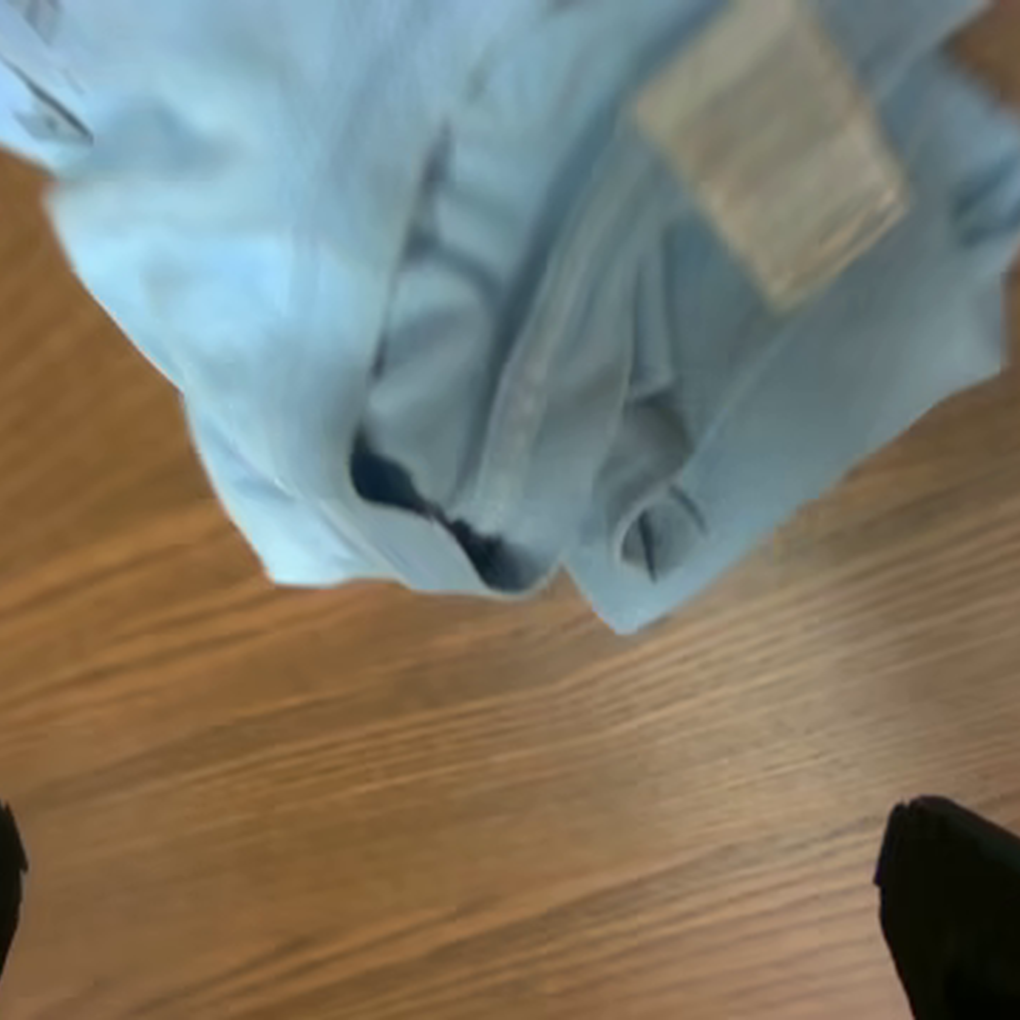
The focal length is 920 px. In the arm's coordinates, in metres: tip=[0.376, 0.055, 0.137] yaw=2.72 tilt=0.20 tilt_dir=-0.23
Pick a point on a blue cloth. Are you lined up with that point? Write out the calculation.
Blue cloth: pixel (389, 239)
Spot straight below the gripper: (562, 410)
Offset right in the picture ≈ -0.040 m
Offset up in the picture ≈ 0.036 m
Picture right, in the arm's axes = (cos(yaw), sin(yaw)) = (cos(2.72), sin(2.72)) = (-0.912, 0.409)
Picture up, in the arm's axes = (-sin(yaw), cos(yaw)) = (-0.409, -0.912)
Move = offset right * picture right + offset up * picture up = -0.040 * (-0.912, 0.409) + 0.036 * (-0.409, -0.912) = (0.022, -0.049) m
Target = tip + move = (0.376, 0.055) + (0.022, -0.049) = (0.398, 0.006) m
Length of the move = sqrt(0.022^2 + (-0.049)^2) = 0.054 m
Lined up (within 0.02 m)? 0.054 >= 0.02, so no
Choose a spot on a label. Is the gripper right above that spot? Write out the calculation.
Label: pixel (755, 111)
Spot straight below the gripper: (562, 410)
Offset right in the picture ≈ 0.033 m
Offset up in the picture ≈ 0.063 m
Picture right, in the arm's axes = (cos(yaw), sin(yaw)) = (cos(2.72), sin(2.72)) = (-0.912, 0.409)
Picture up, in the arm's axes = (-sin(yaw), cos(yaw)) = (-0.409, -0.912)
Move = offset right * picture right + offset up * picture up = 0.033 * (-0.912, 0.409) + 0.063 * (-0.409, -0.912) = (-0.056, -0.044) m
Target = tip + move = (0.376, 0.055) + (-0.056, -0.044) = (0.320, 0.011) m
Length of the move = sqrt((-0.056)^2 + (-0.044)^2) = 0.071 m
Lined up (within 0.02 m)? 0.071 >= 0.02, so no
